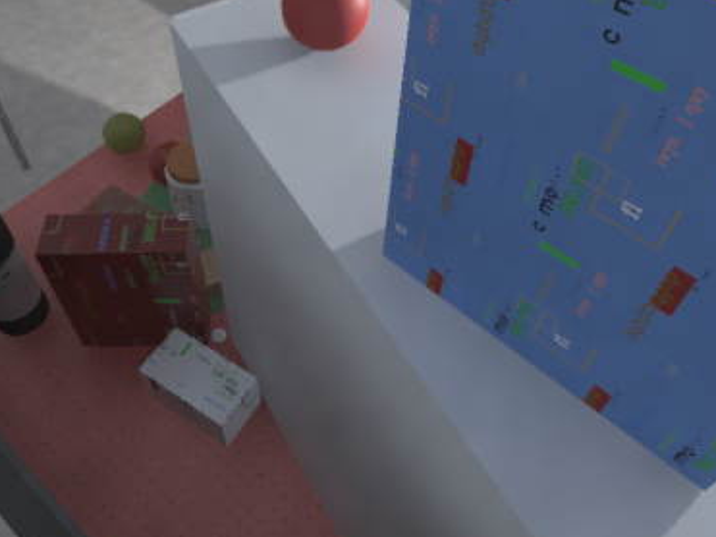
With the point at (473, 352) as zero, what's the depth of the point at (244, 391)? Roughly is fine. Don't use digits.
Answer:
four hundred sixty-seven millimetres
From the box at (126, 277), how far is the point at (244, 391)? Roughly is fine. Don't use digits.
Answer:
one hundred ninety-five millimetres
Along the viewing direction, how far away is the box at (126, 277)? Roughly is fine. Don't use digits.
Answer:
eight hundred twenty-one millimetres
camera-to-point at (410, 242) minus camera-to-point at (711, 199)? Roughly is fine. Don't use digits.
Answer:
one hundred forty-five millimetres
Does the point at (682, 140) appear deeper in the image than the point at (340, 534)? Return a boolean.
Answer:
false
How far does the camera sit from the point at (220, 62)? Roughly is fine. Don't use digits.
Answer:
five hundred eighteen millimetres
